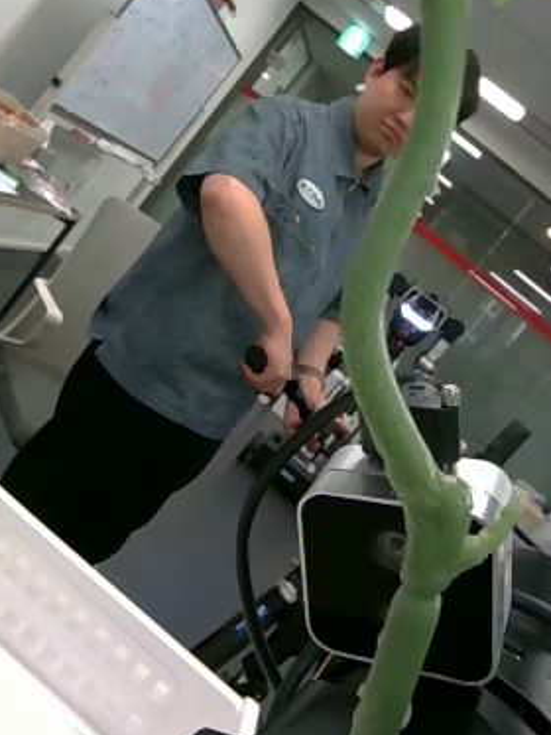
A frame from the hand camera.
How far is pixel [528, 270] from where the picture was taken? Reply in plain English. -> From the viewpoint of this photo, pixel [528, 270] is 5692 millimeters away.
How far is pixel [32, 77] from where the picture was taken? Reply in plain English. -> From the viewpoint of this photo, pixel [32, 77] is 3619 millimeters away.
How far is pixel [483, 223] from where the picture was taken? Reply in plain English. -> From the viewpoint of this photo, pixel [483, 223] is 5743 millimeters away.
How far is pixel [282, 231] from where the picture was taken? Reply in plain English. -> From the viewpoint of this photo, pixel [282, 231] is 1294 millimeters away.
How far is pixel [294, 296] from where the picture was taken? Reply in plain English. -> From the viewpoint of this photo, pixel [294, 296] is 1351 millimeters away.
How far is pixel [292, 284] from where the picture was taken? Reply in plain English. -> From the viewpoint of this photo, pixel [292, 284] is 1338 millimeters away.
